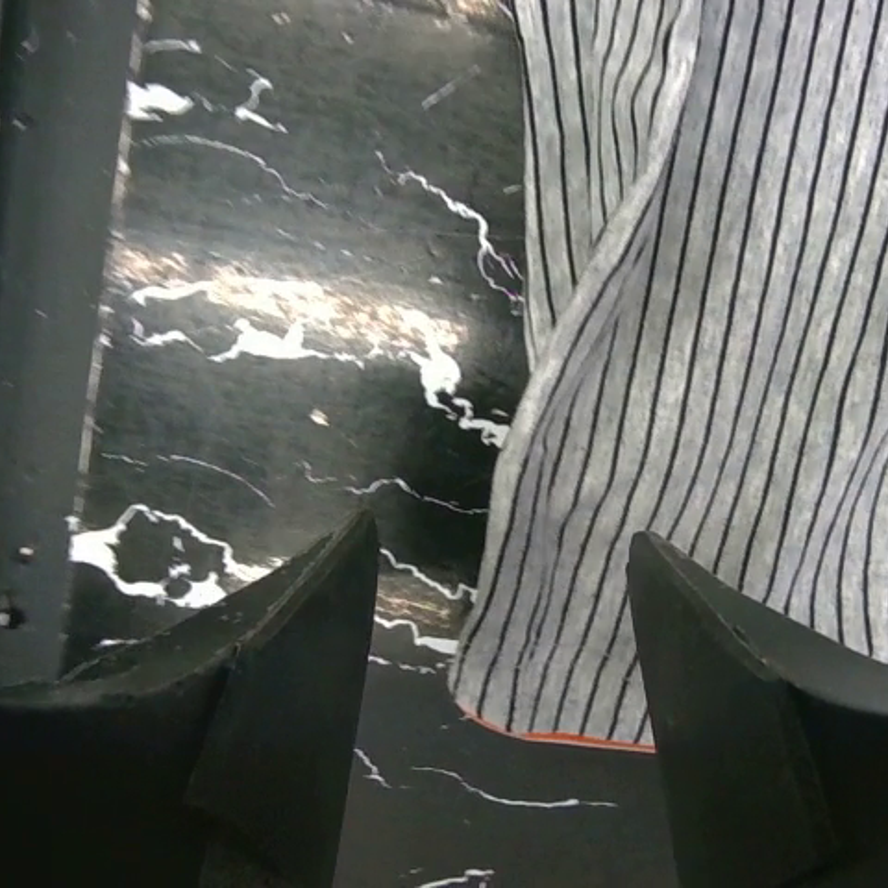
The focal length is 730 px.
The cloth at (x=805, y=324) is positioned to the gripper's right.
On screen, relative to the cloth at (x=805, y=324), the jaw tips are lower.
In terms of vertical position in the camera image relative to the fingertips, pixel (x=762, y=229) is further up.
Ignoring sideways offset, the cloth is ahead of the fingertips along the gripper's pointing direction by 38 millimetres.
